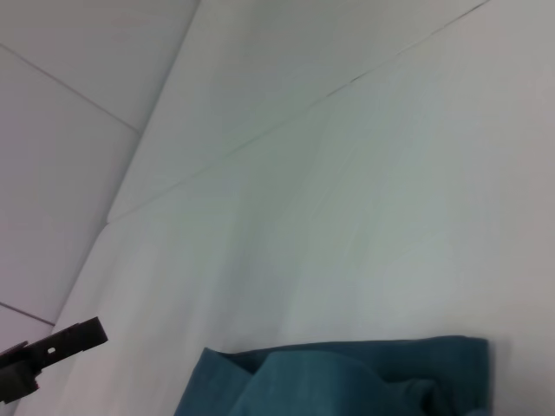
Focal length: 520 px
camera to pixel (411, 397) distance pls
Roughly 0.222 metres

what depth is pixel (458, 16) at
Roughly 0.393 metres

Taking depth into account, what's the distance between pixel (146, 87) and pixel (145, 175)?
Roughly 0.253 metres

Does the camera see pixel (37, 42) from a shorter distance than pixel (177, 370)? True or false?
False

